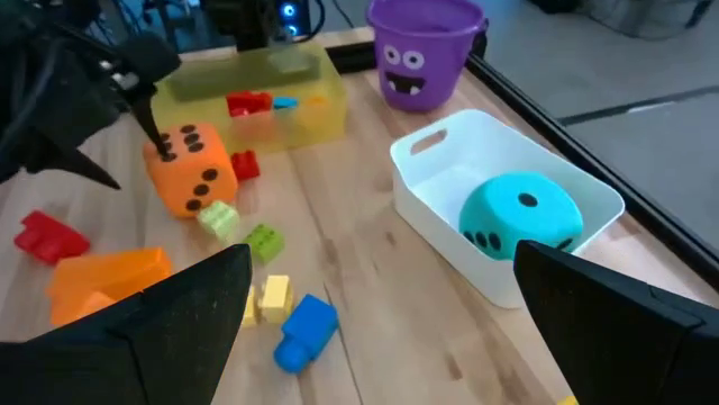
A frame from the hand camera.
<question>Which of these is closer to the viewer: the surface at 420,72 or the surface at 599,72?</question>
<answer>The surface at 420,72</answer>
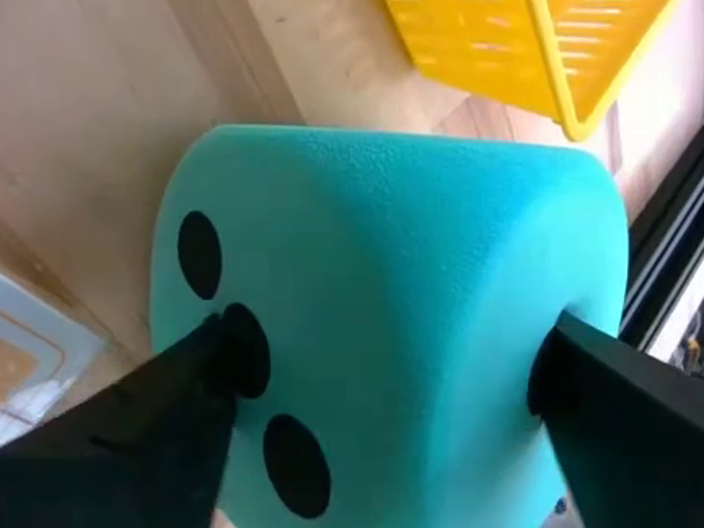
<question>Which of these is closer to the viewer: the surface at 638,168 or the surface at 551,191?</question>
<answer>The surface at 551,191</answer>
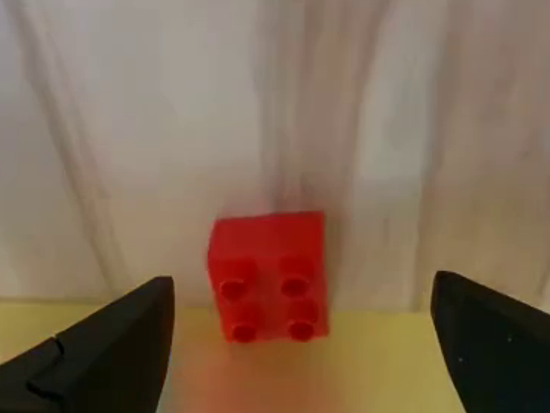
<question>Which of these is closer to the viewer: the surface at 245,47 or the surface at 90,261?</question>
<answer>The surface at 245,47</answer>
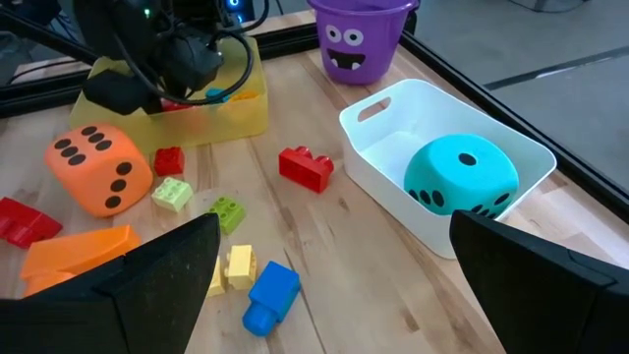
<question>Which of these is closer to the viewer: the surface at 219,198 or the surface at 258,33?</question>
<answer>The surface at 219,198</answer>
